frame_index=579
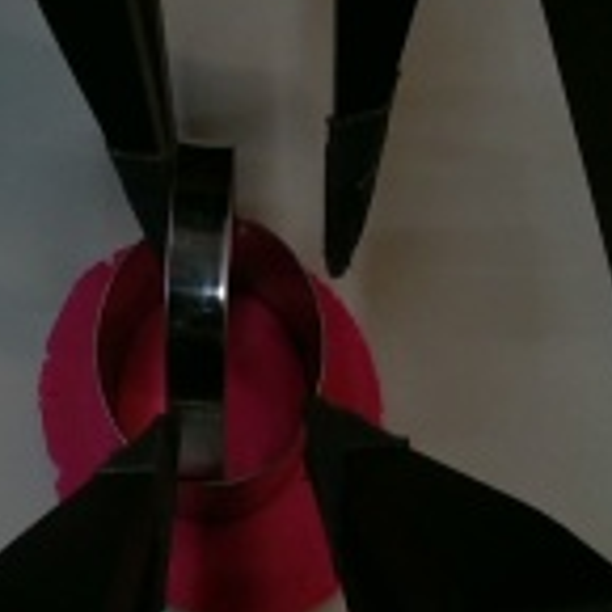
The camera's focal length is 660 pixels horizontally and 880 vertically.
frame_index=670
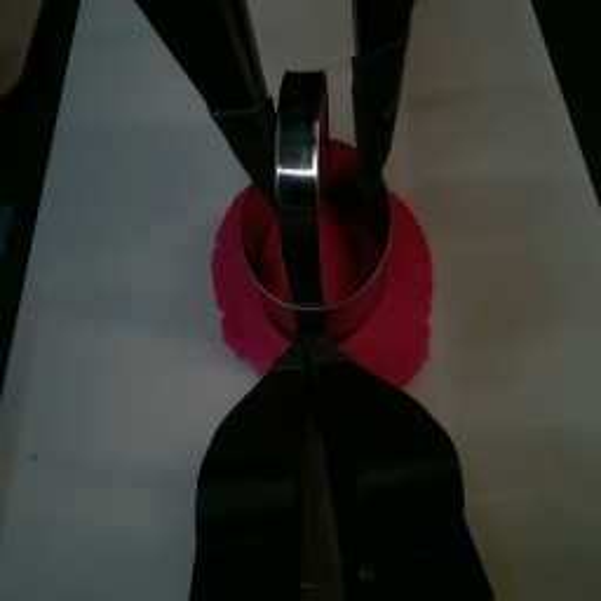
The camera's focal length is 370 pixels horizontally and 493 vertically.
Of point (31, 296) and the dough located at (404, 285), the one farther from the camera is point (31, 296).
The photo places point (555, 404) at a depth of 131 millimeters.
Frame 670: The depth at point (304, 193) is 94 millimeters.
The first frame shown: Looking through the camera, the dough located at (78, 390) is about 168 millimeters away.
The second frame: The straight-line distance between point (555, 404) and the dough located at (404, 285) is 63 millimeters.
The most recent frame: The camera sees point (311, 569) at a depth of 122 millimeters.
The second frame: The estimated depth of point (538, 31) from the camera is 176 millimeters.
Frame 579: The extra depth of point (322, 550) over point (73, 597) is 87 millimeters.
